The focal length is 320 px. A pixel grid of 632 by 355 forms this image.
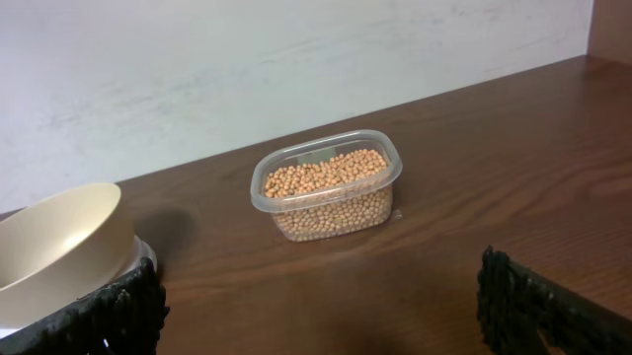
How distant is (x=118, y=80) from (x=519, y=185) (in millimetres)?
608

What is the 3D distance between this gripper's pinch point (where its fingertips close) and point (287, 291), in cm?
22.7

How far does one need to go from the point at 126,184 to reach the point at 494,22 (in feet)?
2.443

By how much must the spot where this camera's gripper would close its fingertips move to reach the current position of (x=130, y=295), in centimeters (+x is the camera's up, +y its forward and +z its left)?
(0.4, -1.2, 4.7)

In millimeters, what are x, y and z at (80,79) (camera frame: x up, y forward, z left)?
(161, 528, 387)

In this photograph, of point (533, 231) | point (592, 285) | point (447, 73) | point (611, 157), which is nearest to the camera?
point (592, 285)

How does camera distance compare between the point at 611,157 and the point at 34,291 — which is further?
the point at 611,157

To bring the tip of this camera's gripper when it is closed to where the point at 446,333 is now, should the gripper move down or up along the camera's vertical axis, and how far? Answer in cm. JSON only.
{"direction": "down", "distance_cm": 8.2}

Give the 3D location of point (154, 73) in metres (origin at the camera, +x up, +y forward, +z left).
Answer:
(0.172, 0.535, 0.266)

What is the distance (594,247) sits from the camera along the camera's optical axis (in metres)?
0.261

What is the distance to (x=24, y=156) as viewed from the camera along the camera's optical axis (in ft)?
1.920

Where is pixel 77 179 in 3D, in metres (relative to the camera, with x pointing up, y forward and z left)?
(-0.008, 0.620, 0.460)

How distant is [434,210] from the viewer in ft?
1.136

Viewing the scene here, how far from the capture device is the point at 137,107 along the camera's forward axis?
56.1 cm

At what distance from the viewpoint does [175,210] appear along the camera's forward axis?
49.3 cm

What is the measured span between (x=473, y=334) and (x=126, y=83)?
59.6cm

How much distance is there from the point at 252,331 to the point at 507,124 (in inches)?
16.91

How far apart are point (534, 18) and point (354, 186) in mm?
517

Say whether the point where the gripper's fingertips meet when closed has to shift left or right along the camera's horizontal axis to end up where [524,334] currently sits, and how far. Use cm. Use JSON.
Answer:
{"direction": "right", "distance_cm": 4.6}

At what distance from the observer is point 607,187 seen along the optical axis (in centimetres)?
31.1

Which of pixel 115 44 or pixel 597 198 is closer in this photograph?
pixel 597 198

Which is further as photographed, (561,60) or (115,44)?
(561,60)

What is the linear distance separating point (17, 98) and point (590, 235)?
80.0 cm

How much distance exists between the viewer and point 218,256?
376mm

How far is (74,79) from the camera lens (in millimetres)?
527

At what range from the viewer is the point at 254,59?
54.1 cm

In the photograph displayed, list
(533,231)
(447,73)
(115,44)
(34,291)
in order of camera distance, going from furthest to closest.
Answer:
1. (447,73)
2. (115,44)
3. (533,231)
4. (34,291)
